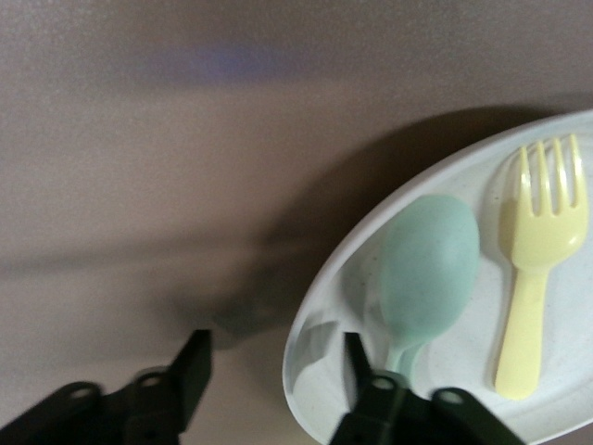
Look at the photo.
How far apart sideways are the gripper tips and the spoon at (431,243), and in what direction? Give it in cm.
Right: 5.5 cm

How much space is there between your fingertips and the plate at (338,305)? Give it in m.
Roughly 0.042 m

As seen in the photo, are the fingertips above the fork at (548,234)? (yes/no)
No

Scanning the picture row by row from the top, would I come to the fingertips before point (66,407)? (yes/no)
Yes

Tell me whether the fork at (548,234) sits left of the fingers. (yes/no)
No

